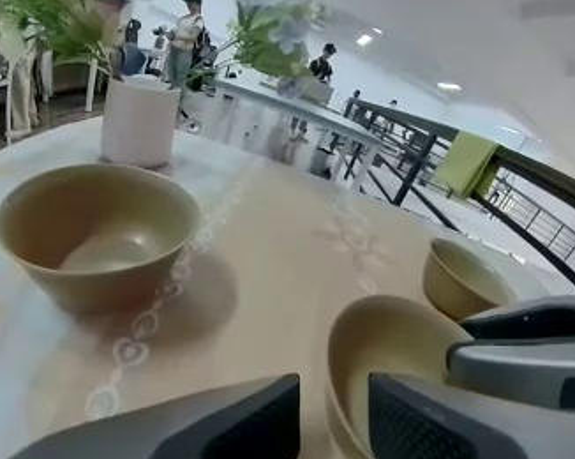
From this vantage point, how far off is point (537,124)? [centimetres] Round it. 299 cm.
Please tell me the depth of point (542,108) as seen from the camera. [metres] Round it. 2.82 m.
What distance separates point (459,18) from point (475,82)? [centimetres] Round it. 91 cm.
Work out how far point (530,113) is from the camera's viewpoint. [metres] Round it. 2.94 m.
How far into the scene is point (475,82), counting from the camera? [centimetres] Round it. 297 cm.
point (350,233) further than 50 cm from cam No.
